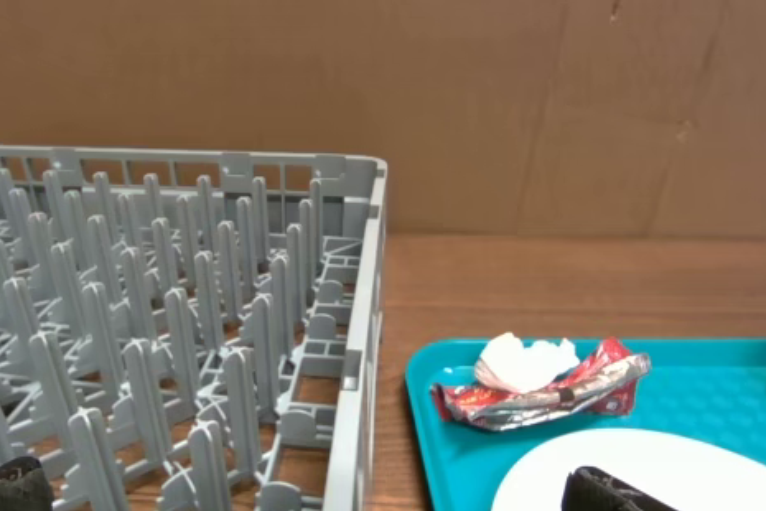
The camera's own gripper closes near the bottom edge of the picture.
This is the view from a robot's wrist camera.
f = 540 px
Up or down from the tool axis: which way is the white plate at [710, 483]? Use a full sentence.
For pointing at the white plate at [710, 483], the required vertical shift in the gripper frame is down.
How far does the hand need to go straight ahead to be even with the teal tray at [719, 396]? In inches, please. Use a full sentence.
The axial distance from the jaws to the teal tray at [719, 396] is 9.0 inches.
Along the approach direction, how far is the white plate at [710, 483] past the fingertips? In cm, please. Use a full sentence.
Depth-wise, along the approach, the white plate at [710, 483] lies in front of the fingers by 13.9 centimeters.
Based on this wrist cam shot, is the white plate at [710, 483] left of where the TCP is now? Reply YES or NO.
NO
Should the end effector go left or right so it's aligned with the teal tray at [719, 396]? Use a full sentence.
To bring the tool in line with the teal tray at [719, 396], nudge it right.
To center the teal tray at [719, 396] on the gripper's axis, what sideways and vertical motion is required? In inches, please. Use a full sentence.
The in-plane displacement from the gripper axis to the teal tray at [719, 396] amounts to 11.2 inches to the right and 5.9 inches down.
